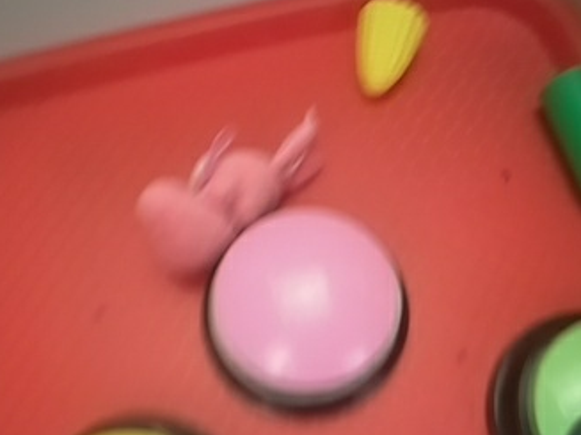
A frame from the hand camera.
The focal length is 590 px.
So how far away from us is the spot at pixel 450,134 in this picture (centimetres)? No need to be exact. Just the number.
30

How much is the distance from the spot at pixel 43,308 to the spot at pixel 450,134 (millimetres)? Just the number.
211

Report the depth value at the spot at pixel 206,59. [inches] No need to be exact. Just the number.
12

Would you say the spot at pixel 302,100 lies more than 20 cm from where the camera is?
yes

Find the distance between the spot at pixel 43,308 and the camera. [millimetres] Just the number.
268

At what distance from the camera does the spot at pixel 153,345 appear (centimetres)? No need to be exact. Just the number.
26

